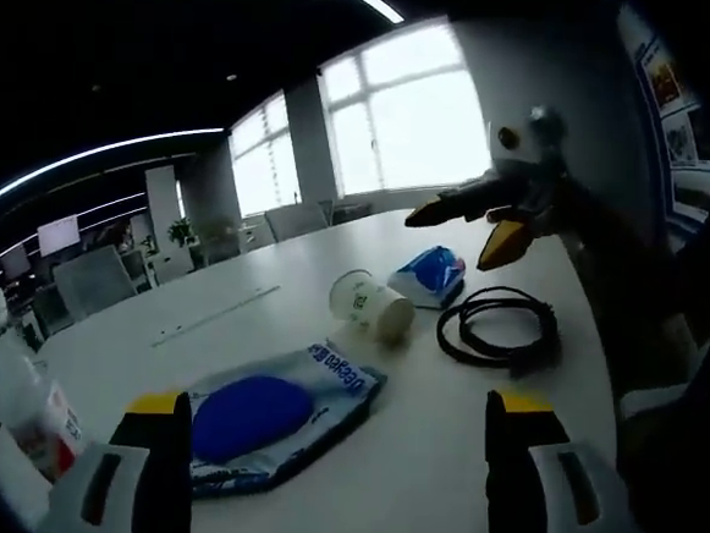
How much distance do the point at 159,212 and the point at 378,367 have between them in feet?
19.756

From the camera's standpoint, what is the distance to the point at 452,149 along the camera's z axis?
2.136 metres

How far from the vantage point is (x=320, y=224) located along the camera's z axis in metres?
1.816

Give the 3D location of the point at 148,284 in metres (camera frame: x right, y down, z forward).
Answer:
(-2.020, 0.158, 1.944)

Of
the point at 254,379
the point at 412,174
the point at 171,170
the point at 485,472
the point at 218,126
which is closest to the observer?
the point at 485,472

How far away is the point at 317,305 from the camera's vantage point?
0.420 m

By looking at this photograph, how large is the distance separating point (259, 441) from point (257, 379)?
0.240ft

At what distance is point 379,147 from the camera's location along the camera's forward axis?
2.605 m

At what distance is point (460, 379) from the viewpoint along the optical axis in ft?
0.670

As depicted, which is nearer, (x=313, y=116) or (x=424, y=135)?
(x=424, y=135)

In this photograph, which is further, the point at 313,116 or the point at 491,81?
the point at 313,116

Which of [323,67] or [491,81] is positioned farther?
[323,67]

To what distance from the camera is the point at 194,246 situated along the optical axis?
2842mm

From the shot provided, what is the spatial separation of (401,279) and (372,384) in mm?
192

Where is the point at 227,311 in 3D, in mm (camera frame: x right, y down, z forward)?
(-242, 84, 448)

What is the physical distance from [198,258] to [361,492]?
3.434 metres

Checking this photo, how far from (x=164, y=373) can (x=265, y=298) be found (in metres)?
0.253

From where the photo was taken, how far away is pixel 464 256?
1.801ft

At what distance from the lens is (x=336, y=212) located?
263.9 centimetres

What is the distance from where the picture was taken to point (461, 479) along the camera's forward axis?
11.1 cm

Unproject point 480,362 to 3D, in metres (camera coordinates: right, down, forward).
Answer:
(0.121, 0.090, 0.215)

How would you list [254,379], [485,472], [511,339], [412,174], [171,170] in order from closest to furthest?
[485,472] → [254,379] → [511,339] → [412,174] → [171,170]

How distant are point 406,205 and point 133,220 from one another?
18.394ft
